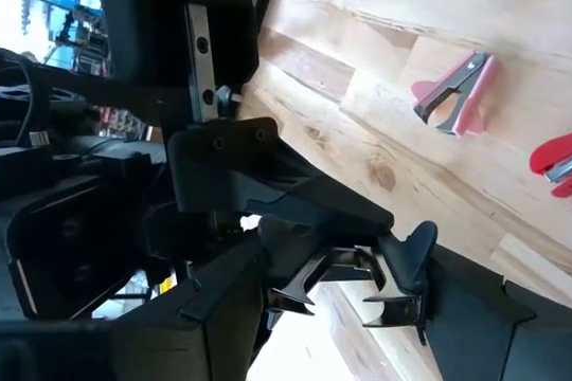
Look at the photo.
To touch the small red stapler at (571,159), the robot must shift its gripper 12 centimeters right, 1 centimeter up and 7 centimeters forward.
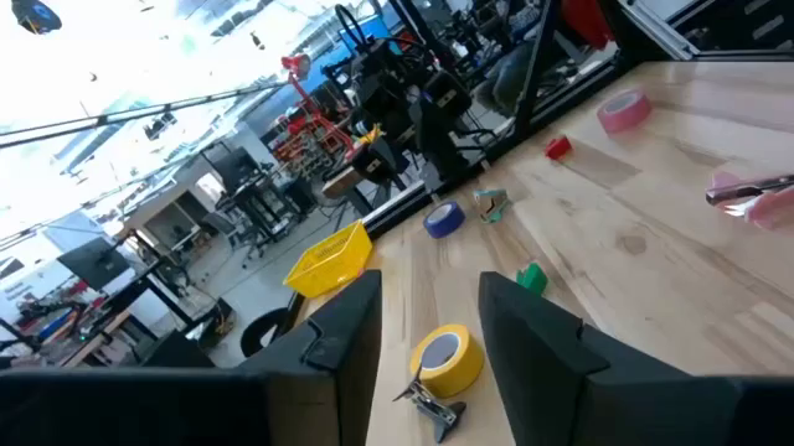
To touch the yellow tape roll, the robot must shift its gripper 3 centimeters right, 17 centimeters down and 20 centimeters forward.
